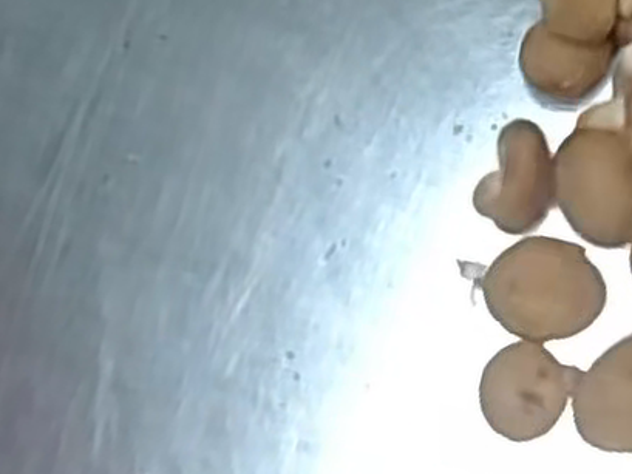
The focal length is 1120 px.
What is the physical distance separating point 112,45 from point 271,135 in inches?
3.33

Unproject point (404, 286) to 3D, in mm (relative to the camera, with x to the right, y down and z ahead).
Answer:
(39, 22, 508)

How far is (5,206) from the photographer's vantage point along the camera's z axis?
0.553 meters

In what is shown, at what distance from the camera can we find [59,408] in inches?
21.36

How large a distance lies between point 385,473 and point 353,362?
4.9cm

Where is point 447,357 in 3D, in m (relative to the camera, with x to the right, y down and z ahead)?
(0.058, 0.053, 0.503)

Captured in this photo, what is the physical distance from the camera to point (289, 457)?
51.5cm

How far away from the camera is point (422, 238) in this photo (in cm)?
50.7

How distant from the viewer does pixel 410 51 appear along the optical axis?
0.513 meters

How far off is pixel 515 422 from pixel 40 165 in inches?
9.56

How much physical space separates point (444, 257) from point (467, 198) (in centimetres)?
2.8

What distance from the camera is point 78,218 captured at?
54.4 centimetres

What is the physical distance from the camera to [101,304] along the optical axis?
540 millimetres

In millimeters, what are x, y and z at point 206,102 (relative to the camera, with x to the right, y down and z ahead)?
(-48, -62, 533)

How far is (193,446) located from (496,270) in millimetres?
152

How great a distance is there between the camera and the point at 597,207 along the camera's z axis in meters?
0.470

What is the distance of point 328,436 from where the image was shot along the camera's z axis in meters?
0.511

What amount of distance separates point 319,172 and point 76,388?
0.139m
